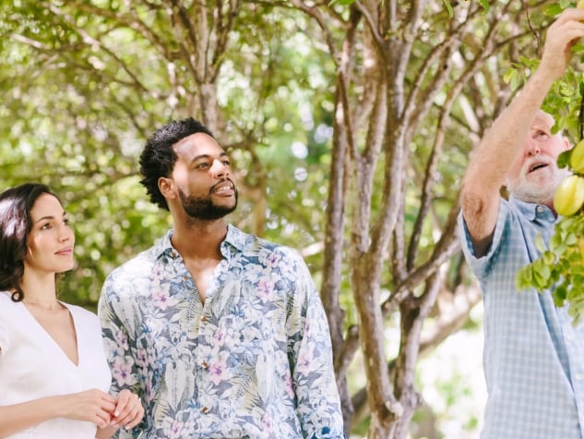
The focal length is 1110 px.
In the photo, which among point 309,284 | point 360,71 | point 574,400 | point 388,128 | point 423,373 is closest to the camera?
point 574,400

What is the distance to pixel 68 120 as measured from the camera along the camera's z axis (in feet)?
28.2

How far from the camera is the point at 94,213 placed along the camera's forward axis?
8.18 metres

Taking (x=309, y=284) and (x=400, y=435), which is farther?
(x=400, y=435)

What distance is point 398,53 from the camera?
5.30 meters

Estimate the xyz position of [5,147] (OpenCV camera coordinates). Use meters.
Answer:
(-2.30, -0.58, 8.98)

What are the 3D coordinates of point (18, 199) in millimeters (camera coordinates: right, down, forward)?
(-884, -65, 3613)

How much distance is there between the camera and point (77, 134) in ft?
27.7

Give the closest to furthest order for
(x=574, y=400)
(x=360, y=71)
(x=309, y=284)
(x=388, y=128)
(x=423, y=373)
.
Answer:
1. (x=574, y=400)
2. (x=309, y=284)
3. (x=388, y=128)
4. (x=360, y=71)
5. (x=423, y=373)

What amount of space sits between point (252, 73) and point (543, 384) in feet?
17.9

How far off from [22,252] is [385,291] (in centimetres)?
567

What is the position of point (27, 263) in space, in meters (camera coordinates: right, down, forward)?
(-0.85, 0.14, 3.59)

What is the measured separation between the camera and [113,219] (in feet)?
27.6

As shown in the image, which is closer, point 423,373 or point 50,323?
point 50,323

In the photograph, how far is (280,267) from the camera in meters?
3.81

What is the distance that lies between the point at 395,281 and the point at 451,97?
1.01m

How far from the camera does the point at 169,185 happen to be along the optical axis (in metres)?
3.97

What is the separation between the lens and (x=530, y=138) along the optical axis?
139 inches

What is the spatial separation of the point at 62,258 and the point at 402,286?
8.28ft

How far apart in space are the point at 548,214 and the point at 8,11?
14.7 ft

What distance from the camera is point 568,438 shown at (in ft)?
10.4

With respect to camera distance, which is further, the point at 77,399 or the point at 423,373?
the point at 423,373

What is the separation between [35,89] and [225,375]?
529cm
